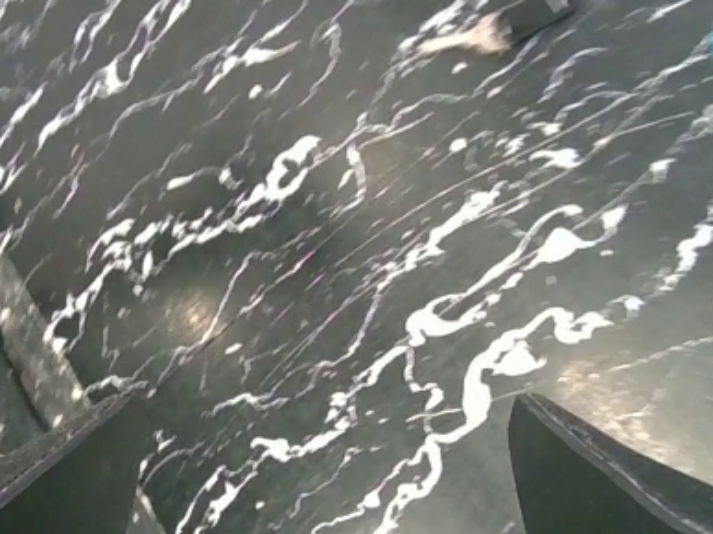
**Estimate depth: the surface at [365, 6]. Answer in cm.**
45.2

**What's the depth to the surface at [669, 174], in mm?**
361

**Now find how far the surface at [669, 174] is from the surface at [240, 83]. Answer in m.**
0.257

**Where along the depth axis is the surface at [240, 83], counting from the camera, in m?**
0.461

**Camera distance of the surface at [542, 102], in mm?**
394

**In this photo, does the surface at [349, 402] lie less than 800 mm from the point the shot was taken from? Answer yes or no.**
yes

